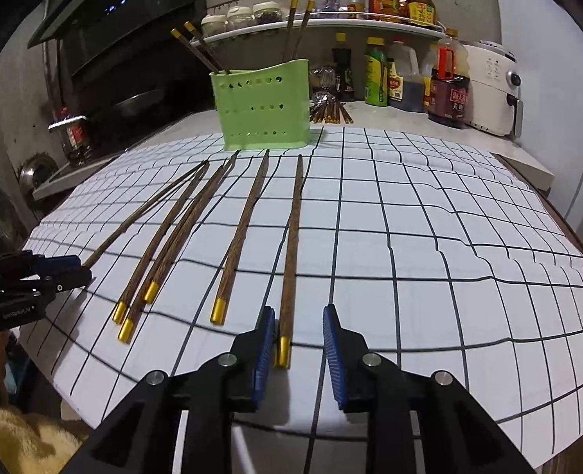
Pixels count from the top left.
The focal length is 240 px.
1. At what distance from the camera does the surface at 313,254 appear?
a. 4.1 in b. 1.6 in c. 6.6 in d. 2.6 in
c.
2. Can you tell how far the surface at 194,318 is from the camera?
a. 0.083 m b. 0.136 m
b.
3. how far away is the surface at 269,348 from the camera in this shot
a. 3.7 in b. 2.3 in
a.
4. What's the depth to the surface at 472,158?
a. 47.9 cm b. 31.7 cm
b.
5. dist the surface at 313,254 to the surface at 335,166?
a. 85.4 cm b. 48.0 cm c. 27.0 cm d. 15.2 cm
d.
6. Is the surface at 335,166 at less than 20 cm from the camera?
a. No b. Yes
a.
